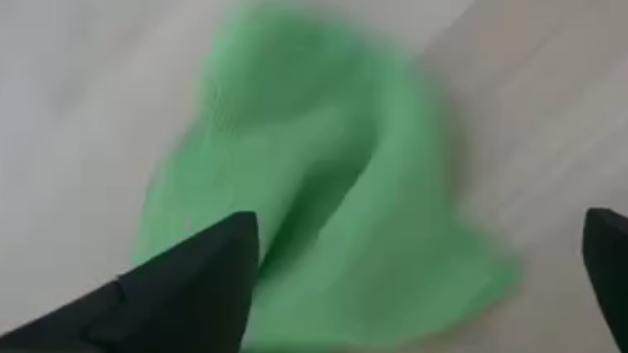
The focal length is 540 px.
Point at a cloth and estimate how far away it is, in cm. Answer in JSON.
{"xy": [314, 148], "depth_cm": 16.3}
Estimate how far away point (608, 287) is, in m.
0.098
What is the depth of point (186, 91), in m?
0.219
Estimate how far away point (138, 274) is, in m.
0.075
